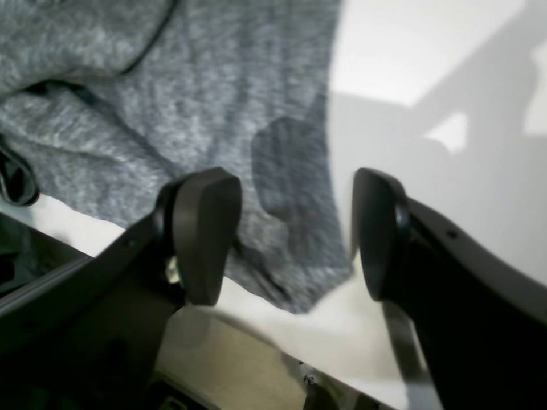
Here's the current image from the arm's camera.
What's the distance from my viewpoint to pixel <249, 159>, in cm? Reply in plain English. From where the picture was taken, pixel <249, 159> is about 14.7 centimeters away.
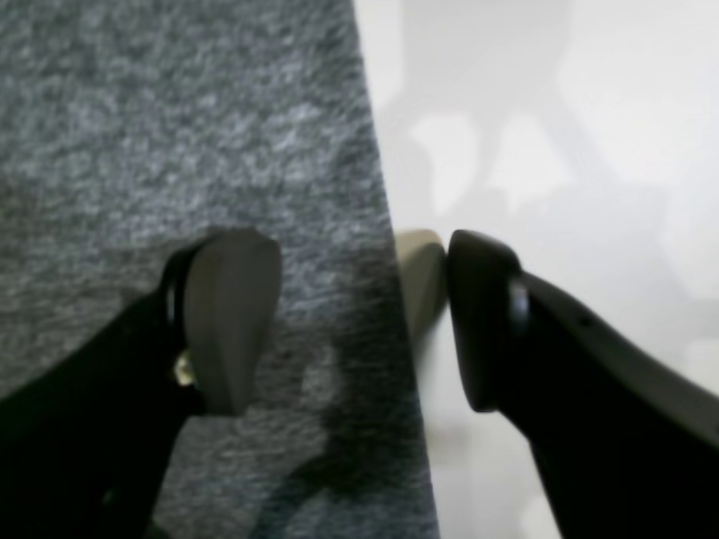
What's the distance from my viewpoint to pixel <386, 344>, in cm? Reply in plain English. From where the picture was taken, pixel <386, 344> is about 13.3 centimeters away.
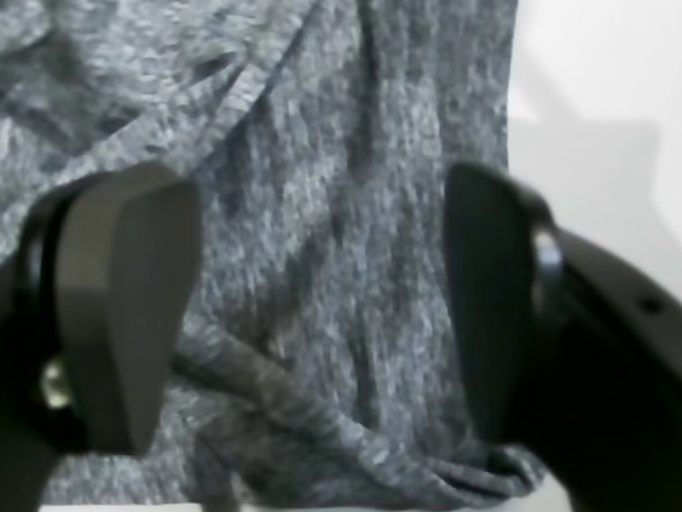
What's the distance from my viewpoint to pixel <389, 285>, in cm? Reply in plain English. From where the picture was taken, pixel <389, 285> is about 18.5 centimeters away.
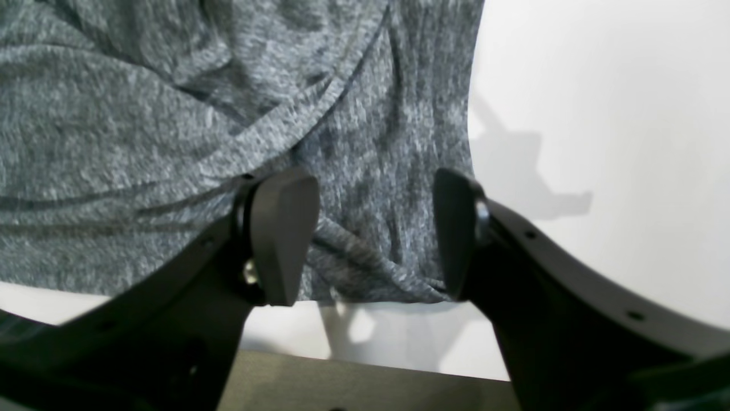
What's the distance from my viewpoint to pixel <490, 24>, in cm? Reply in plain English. From where the picture was taken, pixel <490, 24> is about 15.8 centimeters away.
